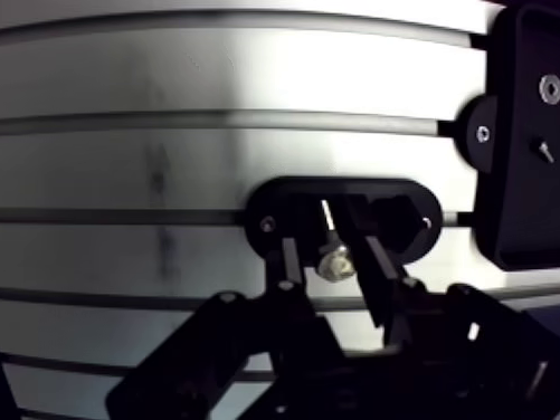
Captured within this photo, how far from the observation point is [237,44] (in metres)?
0.193

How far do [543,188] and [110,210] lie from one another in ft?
0.820

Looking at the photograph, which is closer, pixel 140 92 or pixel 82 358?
pixel 140 92

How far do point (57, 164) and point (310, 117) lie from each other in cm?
13.2

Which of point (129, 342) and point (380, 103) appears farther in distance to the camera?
point (129, 342)

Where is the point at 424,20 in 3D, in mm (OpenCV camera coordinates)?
(75, -97, 196)

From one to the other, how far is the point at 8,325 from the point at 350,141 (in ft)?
0.758

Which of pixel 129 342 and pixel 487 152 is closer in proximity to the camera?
pixel 487 152

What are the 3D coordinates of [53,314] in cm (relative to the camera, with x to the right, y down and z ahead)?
(-13.3, 6.2, 22.3)

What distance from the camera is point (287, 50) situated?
0.641ft

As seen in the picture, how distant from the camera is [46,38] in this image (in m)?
0.182

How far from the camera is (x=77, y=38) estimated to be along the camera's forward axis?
18.4 cm

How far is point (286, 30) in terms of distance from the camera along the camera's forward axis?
0.632ft

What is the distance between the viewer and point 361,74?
0.660ft

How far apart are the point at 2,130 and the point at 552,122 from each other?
31.5 cm

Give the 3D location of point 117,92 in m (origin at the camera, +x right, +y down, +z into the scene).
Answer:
(-0.078, -0.058, 0.193)

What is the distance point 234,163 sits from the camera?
208 mm

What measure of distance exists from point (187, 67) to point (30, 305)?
16.5 centimetres

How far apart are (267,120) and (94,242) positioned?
4.39 inches

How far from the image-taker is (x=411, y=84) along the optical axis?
0.205 m

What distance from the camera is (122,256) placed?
216 millimetres
